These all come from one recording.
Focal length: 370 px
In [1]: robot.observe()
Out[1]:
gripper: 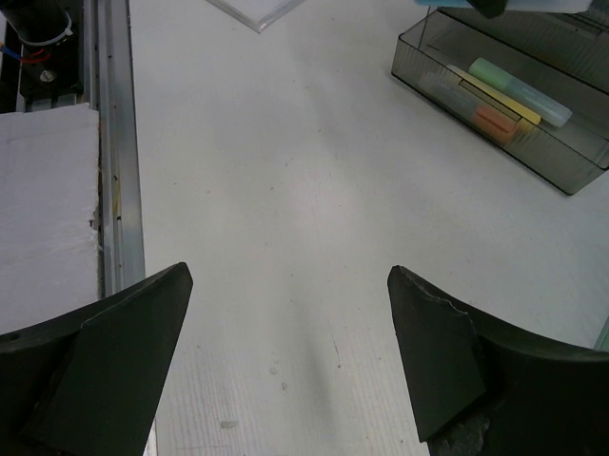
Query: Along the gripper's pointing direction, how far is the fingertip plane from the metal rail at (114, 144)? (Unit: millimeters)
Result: About 266mm.
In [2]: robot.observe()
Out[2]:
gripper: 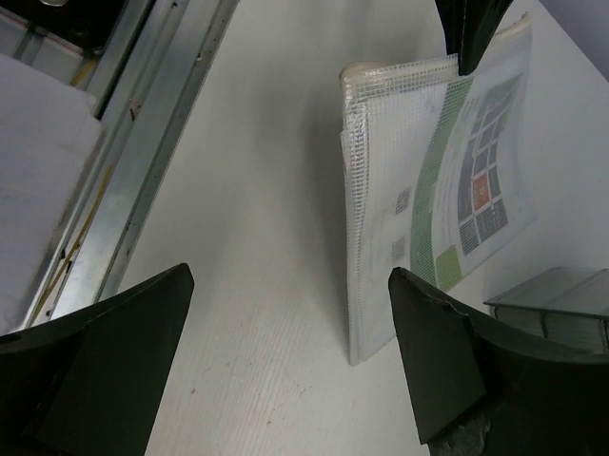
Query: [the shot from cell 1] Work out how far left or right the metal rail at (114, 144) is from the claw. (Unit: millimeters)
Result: It's 215mm left.
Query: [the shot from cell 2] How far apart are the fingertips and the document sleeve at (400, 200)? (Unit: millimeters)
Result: I estimate 156mm.
